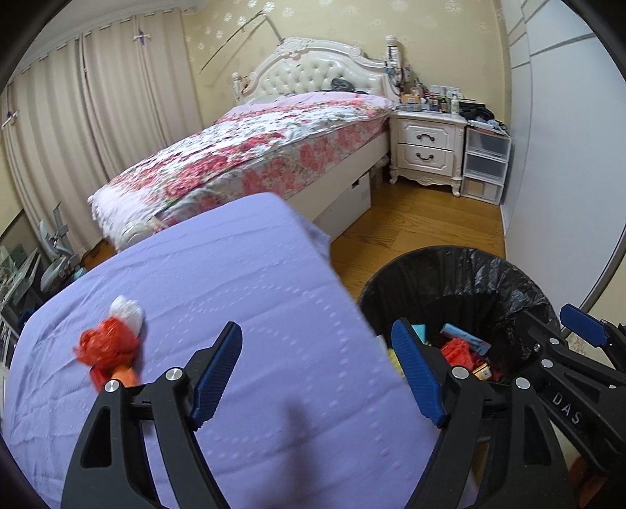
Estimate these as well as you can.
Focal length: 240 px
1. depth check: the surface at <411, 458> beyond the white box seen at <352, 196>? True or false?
False.
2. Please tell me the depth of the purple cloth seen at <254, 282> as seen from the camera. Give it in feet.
0.7 feet.
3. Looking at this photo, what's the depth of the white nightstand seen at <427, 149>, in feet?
4.5 feet.
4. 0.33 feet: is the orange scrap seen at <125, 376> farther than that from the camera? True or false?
True.
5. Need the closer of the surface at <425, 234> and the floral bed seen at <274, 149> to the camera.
The floral bed seen at <274, 149>.
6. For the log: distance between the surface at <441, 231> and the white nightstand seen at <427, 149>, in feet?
2.0 feet.
